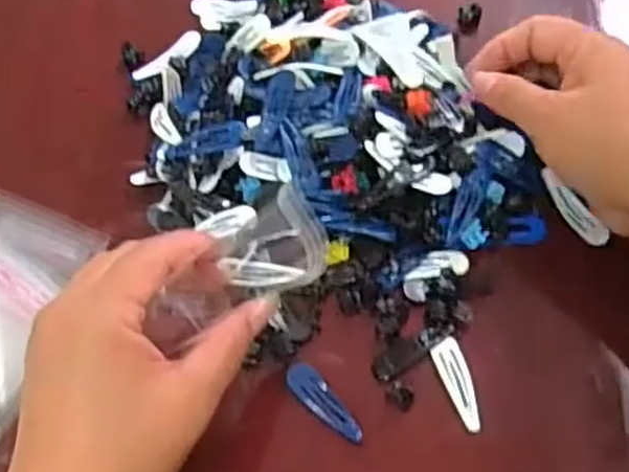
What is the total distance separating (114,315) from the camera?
0.953 feet

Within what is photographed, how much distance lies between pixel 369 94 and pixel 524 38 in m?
0.08

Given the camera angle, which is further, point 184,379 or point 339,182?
point 339,182

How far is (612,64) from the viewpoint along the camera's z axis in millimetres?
353

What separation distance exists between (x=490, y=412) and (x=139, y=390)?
16.6cm

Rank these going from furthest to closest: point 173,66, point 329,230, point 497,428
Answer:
1. point 173,66
2. point 329,230
3. point 497,428

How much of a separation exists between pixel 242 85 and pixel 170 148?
0.05 metres

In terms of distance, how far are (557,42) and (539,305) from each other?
131mm

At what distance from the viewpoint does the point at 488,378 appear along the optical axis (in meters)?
0.36

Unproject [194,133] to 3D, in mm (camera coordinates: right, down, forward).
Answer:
(-65, -56, 414)

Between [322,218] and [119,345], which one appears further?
[322,218]

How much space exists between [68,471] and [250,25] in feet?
0.84

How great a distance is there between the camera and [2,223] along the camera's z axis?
0.42m

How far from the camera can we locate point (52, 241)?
415 mm

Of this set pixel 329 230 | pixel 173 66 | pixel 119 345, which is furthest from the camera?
pixel 173 66

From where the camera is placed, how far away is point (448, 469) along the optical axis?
35.1 cm

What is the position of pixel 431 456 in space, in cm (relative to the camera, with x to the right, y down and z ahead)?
(5.4, 10.2, 35.3)

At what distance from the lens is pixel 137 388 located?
0.938 feet

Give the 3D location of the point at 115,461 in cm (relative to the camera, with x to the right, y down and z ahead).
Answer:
(-7.3, 8.2, 27.8)

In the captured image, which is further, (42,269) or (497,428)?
(42,269)

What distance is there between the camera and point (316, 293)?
0.39 metres

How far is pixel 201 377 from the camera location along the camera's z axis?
30.0 centimetres

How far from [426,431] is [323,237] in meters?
0.11
